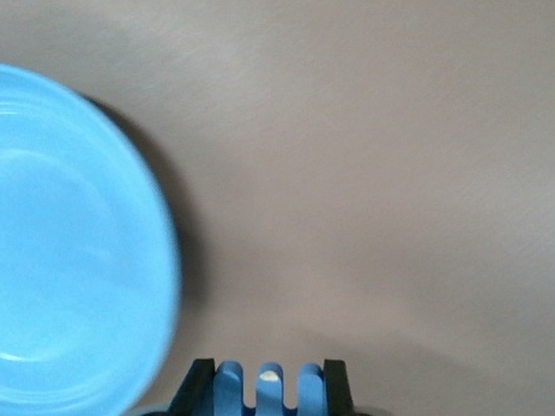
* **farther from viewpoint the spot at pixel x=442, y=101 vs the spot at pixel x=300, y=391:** The spot at pixel x=442, y=101.
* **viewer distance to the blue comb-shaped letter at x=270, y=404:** 0.148 metres.
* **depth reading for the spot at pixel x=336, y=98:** 0.228 metres.
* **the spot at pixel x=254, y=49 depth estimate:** 0.231 metres.
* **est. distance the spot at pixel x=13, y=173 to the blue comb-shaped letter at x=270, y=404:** 0.190 metres.
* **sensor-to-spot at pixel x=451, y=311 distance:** 0.230 metres.
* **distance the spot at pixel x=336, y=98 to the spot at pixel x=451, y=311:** 0.121 metres.
